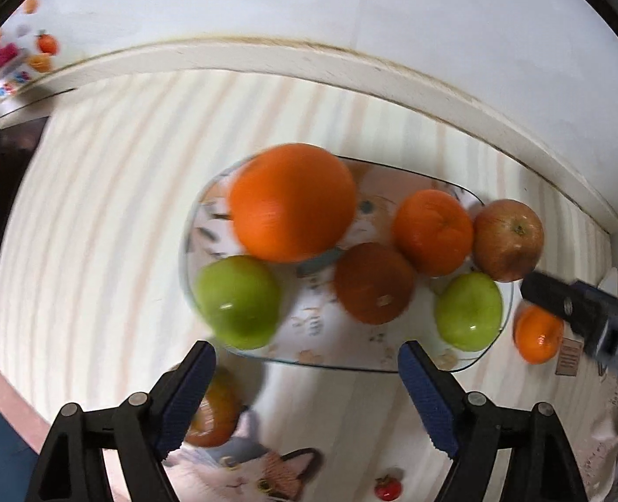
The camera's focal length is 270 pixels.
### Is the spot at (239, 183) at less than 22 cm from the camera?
Yes

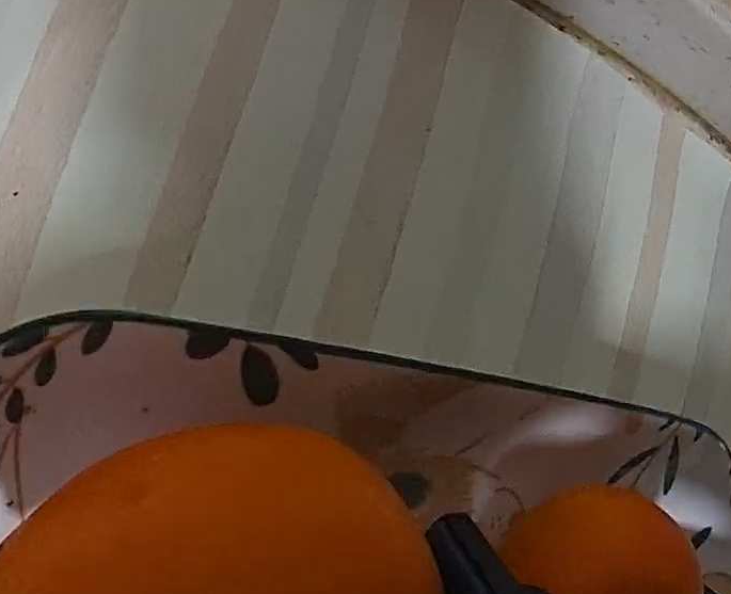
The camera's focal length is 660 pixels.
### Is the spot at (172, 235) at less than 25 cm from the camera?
Yes

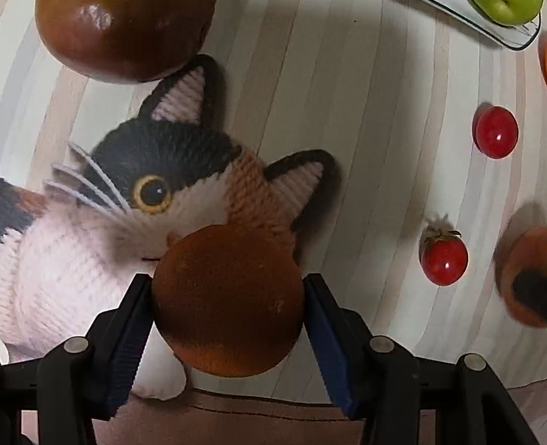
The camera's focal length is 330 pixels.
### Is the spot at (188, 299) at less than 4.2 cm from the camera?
No

